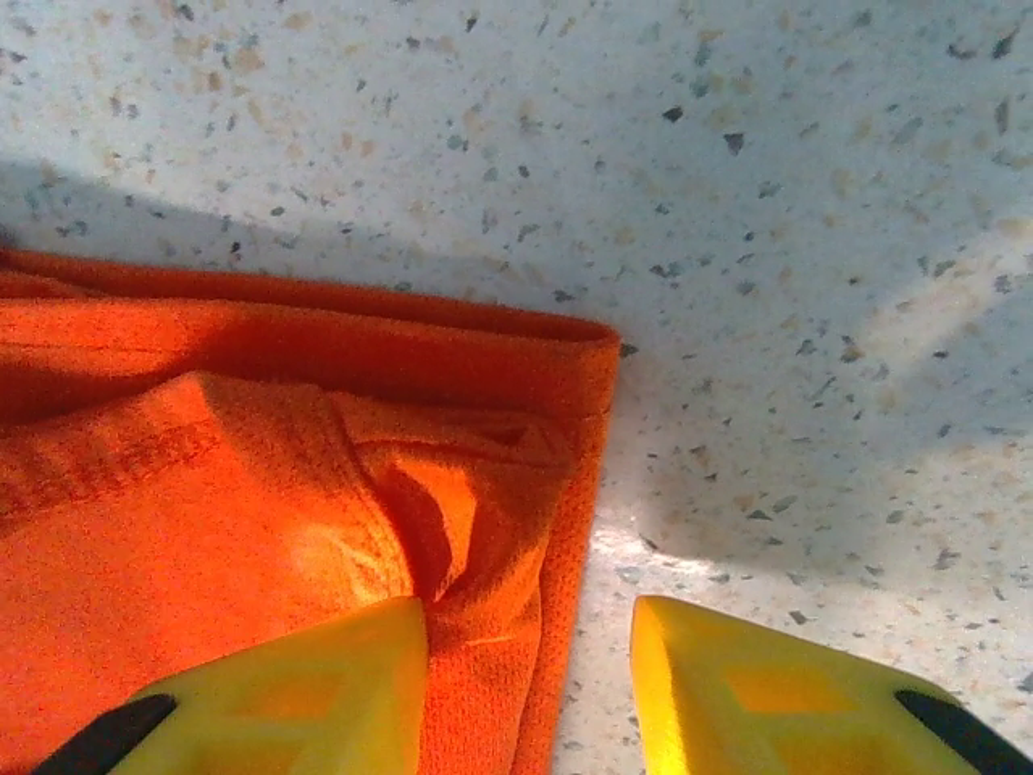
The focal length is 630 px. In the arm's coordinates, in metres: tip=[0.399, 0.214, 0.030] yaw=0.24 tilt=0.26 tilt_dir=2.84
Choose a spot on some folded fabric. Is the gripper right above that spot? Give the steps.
Folded fabric: pixel (242, 469)
Spot straight below the gripper: (537, 600)
Offset right in the picture ~ -0.049 m
Offset up in the picture ~ 0.018 m
Picture right, in the arm's axes = (cos(yaw), sin(yaw)) = (cos(0.24), sin(0.24)) = (0.971, 0.238)
Picture up, in the arm's axes = (-sin(yaw), cos(yaw)) = (-0.238, 0.971)
Move = offset right * picture right + offset up * picture up = -0.049 * (0.971, 0.238) + 0.018 * (-0.238, 0.971) = (-0.052, 0.006) m
Goal = tip + move = (0.399, 0.214) + (-0.052, 0.006) = (0.347, 0.220) m
Distance to move = sqrt((-0.052)**2 + 0.006**2) = 0.052 m
Lined up (within 0.02 m)? 0.052 >= 0.02, so no
